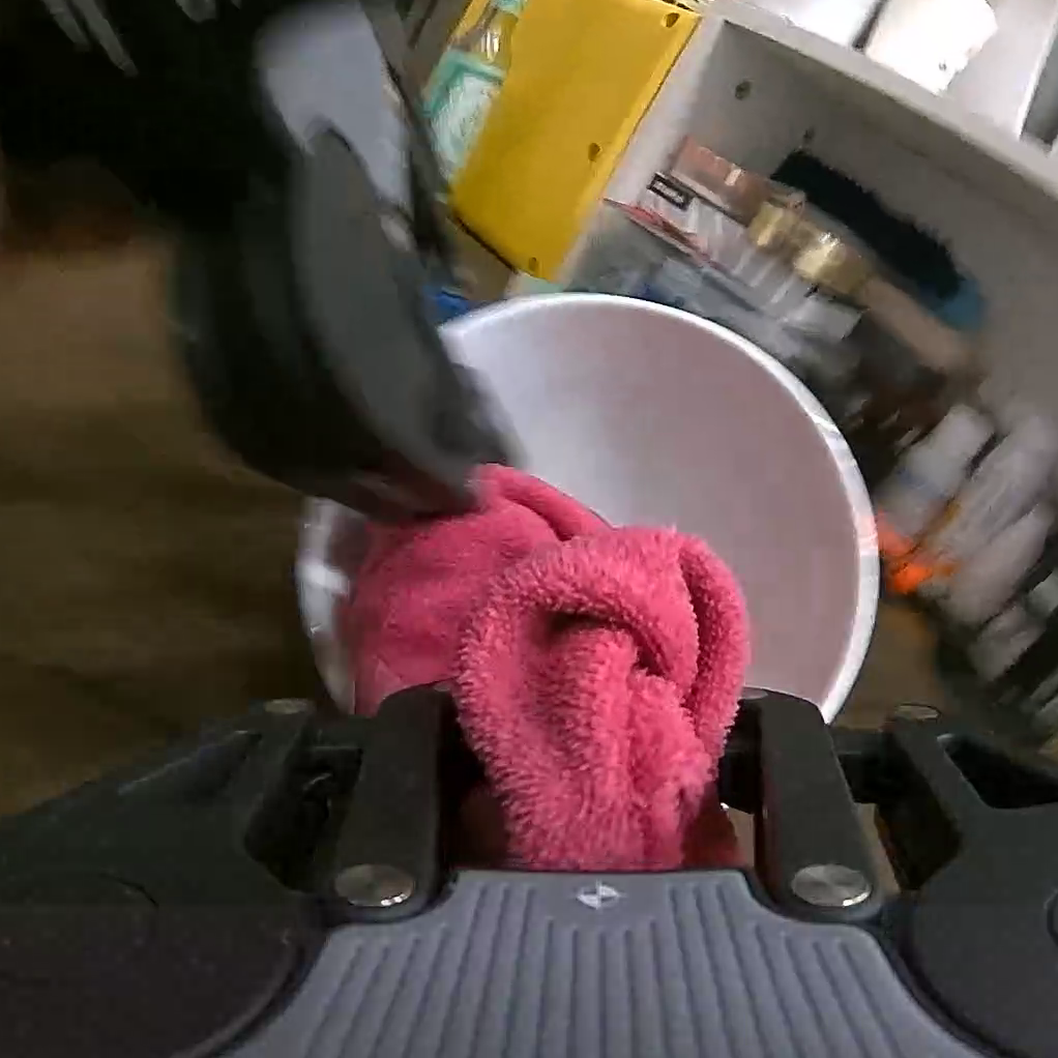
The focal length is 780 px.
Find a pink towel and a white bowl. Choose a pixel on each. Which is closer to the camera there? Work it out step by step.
Pink towel: pixel (591, 651), depth: about 8.8 cm
White bowl: pixel (638, 408), depth: about 18.1 cm
Comparison: 8.8 < 18.1
Answer: pink towel
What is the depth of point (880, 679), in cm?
33.5
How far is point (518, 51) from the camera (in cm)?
52.1
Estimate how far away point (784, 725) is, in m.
0.091
